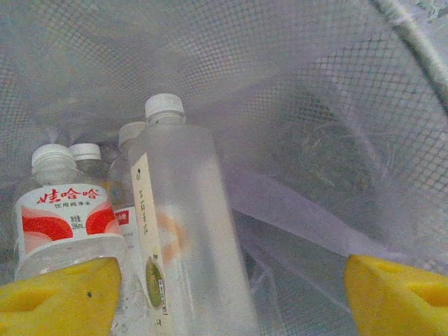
Operator: Up or down, and how much, to bring the fingers in line with the bin near (314, 84) in the wrist camera picture, in millimeters?
Robot: Up 50 mm
Operator: What advance is still needed to bring the fingertips level with the bin near (314, 84), in millimeters?
Robot: Approx. 77 mm
Operator: The bin near (314, 84), left of the hand or right of it?
Robot: Right
